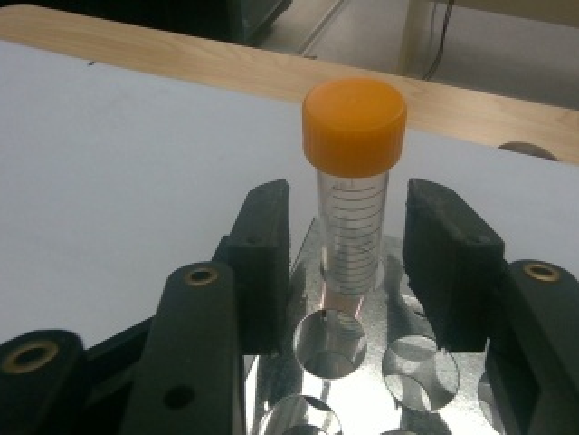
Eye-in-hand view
Query: How much extra depth does the spot at 534,93 have over the spot at 254,401? I need it in inches.
Result: 55.8 inches
Query: Between the spot at 259,151 and the spot at 134,220, how far is it? I need it in inches.
Result: 3.4 inches
Query: Tell me the distance from the viewpoint to the spot at 259,151. I need it in inches.
Result: 10.2 inches
Query: In this picture, how far from the camera is the spot at 523,167? I need it in inches.
Result: 9.6 inches
Query: How far into the scene is the spot at 134,307, counting from the camera? I need it in inches.
Result: 7.6 inches
